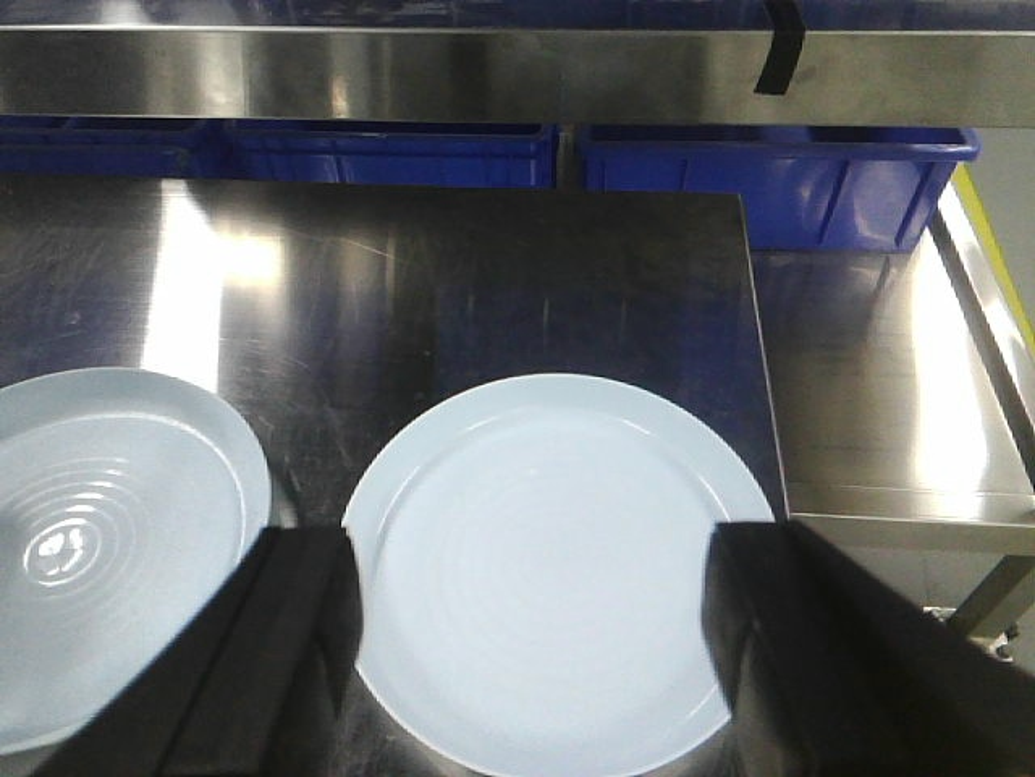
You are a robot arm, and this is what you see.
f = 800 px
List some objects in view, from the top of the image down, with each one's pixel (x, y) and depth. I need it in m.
1. blue plastic bin: [479, 156], 0.948 m
2. blue plastic bin: [798, 186], 1.022 m
3. white round plate: [128, 497], 0.375 m
4. white round plate: [531, 551], 0.347 m

